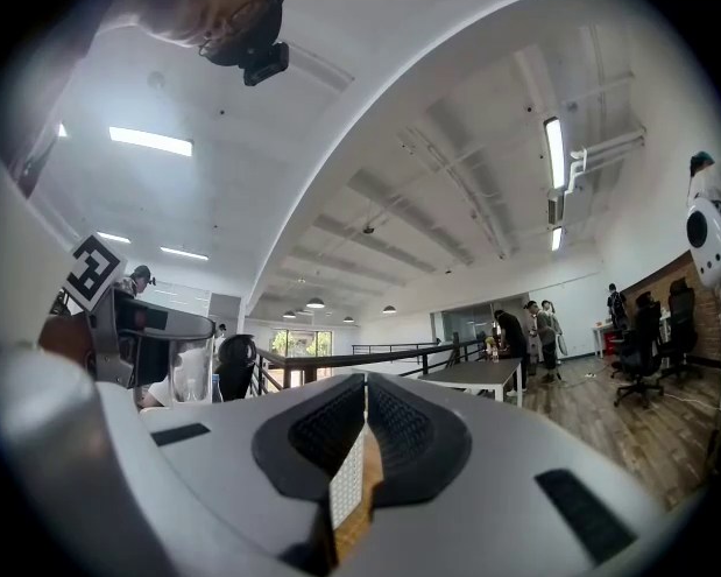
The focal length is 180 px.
Of point <391, 136> and point <456, 212>, which one is farther from the camera?
=> Point <456, 212>.
What's the camera's distance to point <372, 164>?
=> 7.8 ft.
For this photo, is point <341, 167> or point <251, 182> closer to the camera?
=> Point <341, 167>.
closer one? point <419, 275> / point <312, 140>
=> Point <312, 140>.
How far off is point <312, 140> from point <341, 167>?
=> 5.6 ft.
Q: distance between point <456, 212> and point <419, 275>?
=> 11.8 ft.
